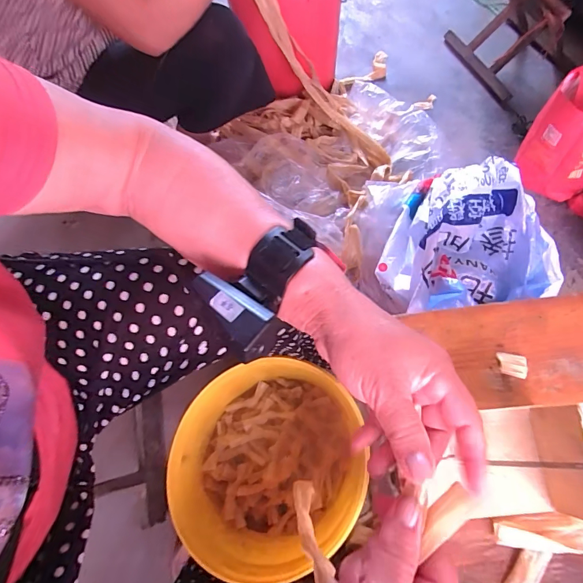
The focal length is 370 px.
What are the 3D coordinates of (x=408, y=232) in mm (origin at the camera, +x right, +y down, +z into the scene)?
(221, -113, 660)

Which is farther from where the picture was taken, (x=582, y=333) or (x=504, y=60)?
(x=504, y=60)

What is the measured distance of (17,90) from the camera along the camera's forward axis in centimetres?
21.1

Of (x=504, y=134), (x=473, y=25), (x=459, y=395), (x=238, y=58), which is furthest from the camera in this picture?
(x=473, y=25)

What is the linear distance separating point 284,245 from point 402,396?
0.408ft

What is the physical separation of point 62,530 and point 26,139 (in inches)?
14.31

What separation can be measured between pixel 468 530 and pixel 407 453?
15.3 cm

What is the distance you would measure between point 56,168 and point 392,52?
1112 mm

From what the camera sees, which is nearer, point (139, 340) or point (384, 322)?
point (384, 322)

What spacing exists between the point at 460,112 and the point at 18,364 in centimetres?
107.0

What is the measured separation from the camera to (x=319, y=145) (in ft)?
2.63

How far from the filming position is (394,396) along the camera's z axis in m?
0.23

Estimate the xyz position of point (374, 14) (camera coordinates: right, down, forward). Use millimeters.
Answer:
(267, -889, 1068)

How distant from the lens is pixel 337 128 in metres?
0.82

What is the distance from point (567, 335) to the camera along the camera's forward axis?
34.2cm

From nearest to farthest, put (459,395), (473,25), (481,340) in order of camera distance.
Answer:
(459,395) → (481,340) → (473,25)

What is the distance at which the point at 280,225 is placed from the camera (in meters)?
0.27

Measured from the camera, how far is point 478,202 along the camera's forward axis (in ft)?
1.75

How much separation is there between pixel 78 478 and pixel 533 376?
17.61 inches

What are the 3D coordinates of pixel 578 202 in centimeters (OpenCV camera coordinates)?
(65.2, -20.3, 75.3)

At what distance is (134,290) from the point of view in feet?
1.17

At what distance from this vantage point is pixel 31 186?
22.2 cm

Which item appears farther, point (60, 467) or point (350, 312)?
point (60, 467)
